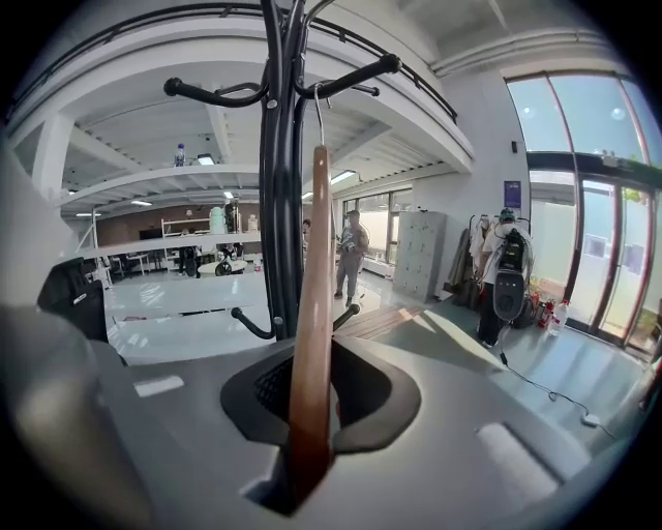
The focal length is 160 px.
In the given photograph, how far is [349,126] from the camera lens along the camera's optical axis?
1.701 meters

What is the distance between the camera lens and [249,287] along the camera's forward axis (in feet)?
3.693

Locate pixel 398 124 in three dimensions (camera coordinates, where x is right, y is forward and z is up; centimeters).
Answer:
(70.9, 124.1, 140.3)

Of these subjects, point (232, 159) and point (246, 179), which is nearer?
point (246, 179)

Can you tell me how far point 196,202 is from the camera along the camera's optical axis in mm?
3681

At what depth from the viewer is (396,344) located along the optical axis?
145.9 cm

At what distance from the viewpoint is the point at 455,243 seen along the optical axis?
2437 mm

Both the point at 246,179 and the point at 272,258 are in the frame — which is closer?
the point at 272,258

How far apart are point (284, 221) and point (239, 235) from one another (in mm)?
834

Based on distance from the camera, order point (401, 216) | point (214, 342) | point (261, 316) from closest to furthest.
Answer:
point (214, 342), point (261, 316), point (401, 216)

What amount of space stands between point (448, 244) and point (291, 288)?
10.937 ft

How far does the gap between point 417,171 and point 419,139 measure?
1597 mm

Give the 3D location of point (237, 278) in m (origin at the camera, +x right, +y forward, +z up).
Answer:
(-0.837, 1.280, -0.173)

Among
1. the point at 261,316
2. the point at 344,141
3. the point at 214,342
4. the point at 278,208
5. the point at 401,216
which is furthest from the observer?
the point at 401,216

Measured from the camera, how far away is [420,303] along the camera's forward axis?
2.562 m

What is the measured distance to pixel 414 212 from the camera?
270.4 centimetres

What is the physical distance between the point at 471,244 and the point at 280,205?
2.954 metres

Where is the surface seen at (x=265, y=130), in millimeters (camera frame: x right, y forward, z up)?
(-71, 134, 140)

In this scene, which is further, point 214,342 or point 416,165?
point 416,165

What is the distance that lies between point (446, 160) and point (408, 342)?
2.603 m

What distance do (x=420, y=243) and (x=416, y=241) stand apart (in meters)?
0.091

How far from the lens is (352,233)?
242.6 cm

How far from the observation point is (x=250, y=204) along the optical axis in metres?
4.062
